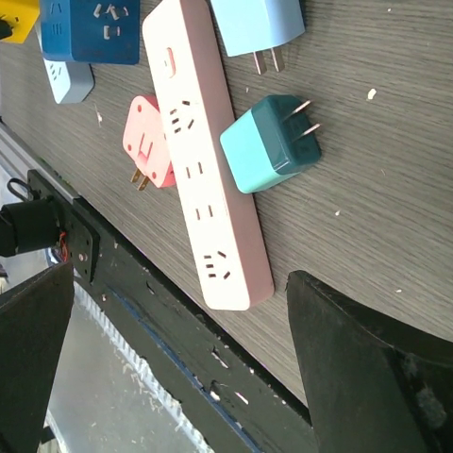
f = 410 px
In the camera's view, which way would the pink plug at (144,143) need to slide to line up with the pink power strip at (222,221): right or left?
right

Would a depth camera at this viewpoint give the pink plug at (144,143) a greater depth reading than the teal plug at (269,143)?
yes

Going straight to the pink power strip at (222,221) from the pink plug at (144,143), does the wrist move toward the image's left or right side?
right

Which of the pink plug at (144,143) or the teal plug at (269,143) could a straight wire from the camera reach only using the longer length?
the pink plug

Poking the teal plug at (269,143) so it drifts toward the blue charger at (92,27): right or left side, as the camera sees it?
right

